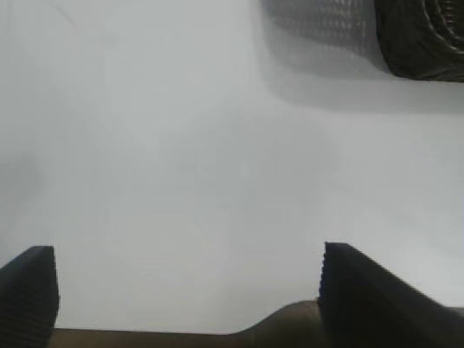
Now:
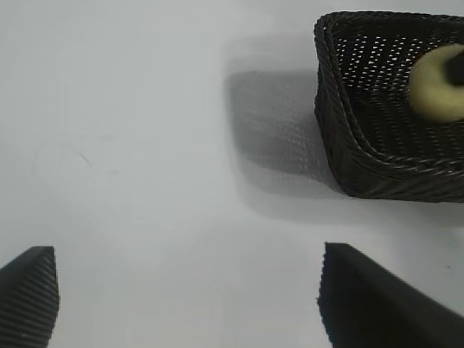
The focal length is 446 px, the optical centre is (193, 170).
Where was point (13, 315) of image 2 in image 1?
on the gripper
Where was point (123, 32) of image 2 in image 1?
out of view
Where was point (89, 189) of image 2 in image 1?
[78, 62]
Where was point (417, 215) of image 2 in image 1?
out of view
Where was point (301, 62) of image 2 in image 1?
out of view
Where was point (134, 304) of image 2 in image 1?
[136, 206]
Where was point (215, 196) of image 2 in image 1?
[232, 75]
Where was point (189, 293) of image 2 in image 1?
[197, 195]
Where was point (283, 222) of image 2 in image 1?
[312, 109]
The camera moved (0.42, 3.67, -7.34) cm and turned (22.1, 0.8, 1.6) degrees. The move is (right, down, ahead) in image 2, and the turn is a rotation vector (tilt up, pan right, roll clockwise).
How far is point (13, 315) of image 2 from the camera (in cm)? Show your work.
In image 1: it moves with the camera, so can't triangulate
Depth: about 9.4 cm
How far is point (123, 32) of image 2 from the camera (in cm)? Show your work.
In image 1: out of view, so can't triangulate
Depth: about 56.9 cm
